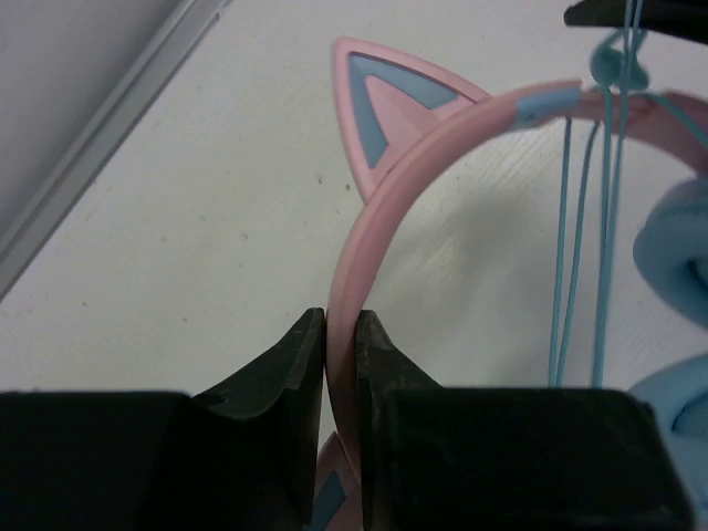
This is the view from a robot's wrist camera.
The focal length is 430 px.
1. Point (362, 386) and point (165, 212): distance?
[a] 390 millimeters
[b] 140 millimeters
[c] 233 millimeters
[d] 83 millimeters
a
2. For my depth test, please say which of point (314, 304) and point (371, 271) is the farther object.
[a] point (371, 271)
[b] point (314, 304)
b
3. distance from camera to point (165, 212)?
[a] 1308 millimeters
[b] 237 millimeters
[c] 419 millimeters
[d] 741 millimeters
c
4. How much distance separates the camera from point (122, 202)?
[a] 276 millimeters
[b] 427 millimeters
b
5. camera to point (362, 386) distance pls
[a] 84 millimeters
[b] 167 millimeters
a
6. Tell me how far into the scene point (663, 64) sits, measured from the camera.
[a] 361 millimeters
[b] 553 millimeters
a
